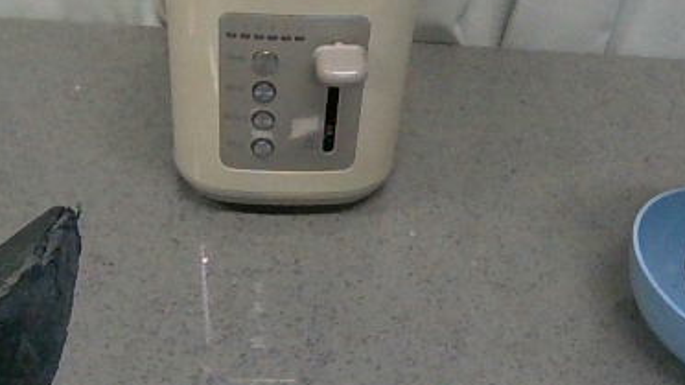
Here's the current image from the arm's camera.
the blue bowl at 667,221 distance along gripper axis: 27.2cm
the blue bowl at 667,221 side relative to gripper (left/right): right
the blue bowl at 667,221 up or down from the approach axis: down
